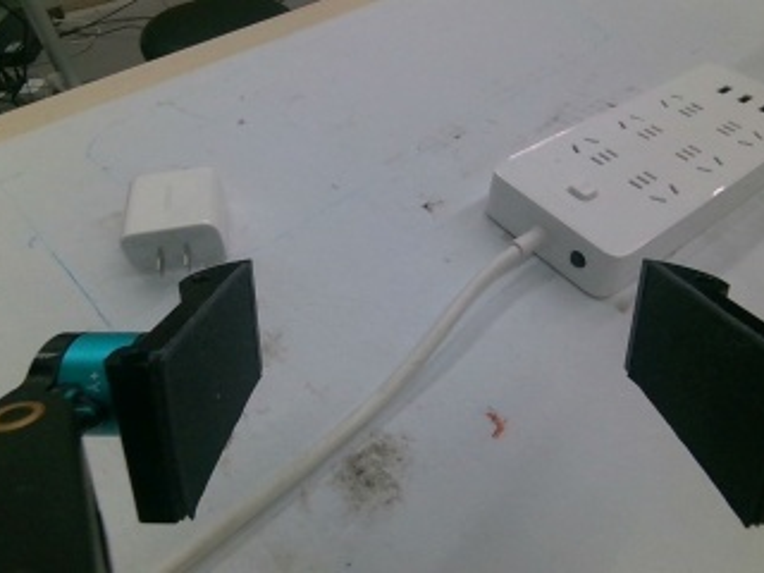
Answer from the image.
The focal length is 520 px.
Prompt: Approaching the white power strip to sweep it over to the white UGREEN charger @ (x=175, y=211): come at it from the right or left, in camera terms?
Response: right

Prompt: If the two objects switched spots, which would shift right in the camera's view, the white power strip or the white UGREEN charger?
Response: the white UGREEN charger

